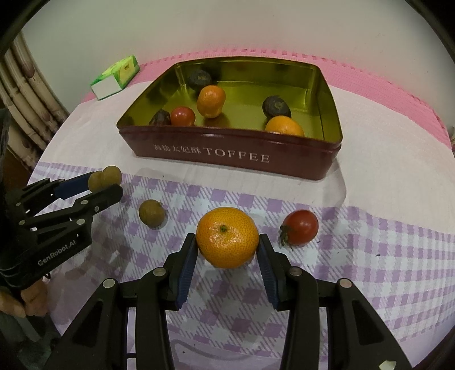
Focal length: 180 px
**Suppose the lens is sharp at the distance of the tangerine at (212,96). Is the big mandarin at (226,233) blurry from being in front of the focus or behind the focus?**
in front of the focus

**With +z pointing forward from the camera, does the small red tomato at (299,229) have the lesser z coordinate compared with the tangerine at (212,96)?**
yes

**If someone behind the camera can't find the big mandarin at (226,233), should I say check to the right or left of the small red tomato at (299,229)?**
left

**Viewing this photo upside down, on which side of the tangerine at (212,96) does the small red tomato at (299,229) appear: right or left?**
left

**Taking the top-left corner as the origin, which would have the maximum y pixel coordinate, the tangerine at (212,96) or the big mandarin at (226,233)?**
the big mandarin

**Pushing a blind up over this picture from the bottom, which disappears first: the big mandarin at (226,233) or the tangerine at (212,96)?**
the big mandarin

